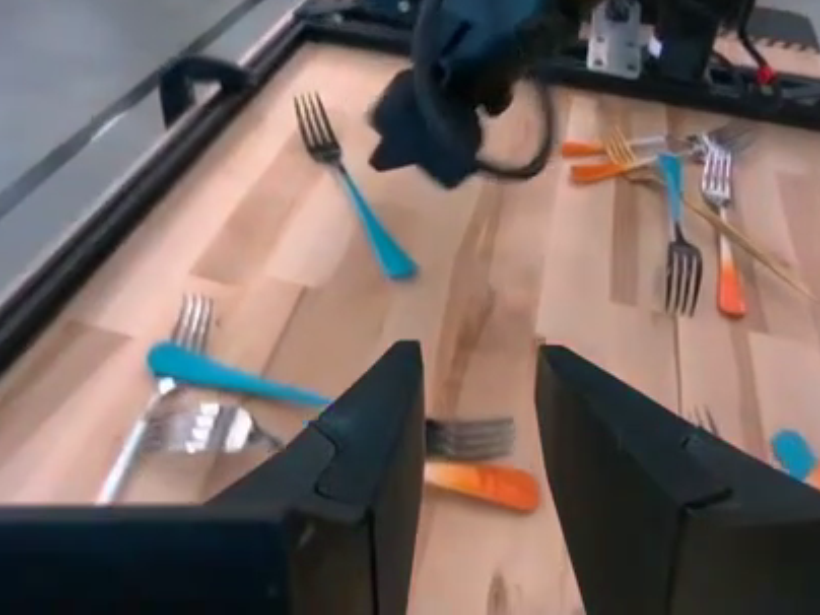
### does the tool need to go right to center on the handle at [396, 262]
no

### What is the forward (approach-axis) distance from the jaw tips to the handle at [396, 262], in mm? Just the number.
308

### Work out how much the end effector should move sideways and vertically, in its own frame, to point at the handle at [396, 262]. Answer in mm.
28 left, 96 down

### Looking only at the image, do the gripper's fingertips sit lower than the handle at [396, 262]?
yes

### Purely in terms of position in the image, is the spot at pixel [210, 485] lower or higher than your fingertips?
lower

